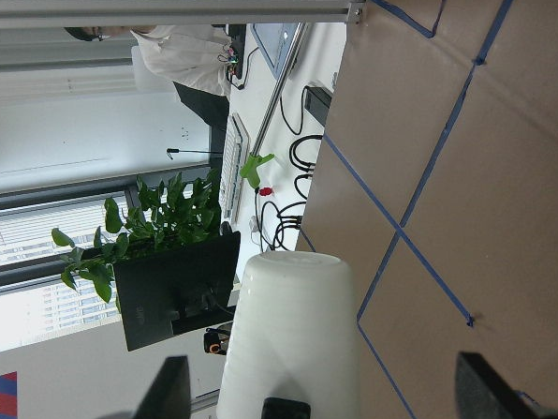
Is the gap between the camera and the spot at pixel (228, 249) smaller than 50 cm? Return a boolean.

False

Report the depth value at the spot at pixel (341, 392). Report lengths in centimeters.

~20.5 cm

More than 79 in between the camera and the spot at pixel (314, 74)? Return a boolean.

False

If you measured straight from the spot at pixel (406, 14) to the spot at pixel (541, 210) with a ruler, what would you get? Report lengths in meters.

~0.278 m

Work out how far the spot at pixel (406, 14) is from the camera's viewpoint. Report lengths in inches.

~20.5 in

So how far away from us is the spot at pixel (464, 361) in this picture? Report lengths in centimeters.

~13.6 cm

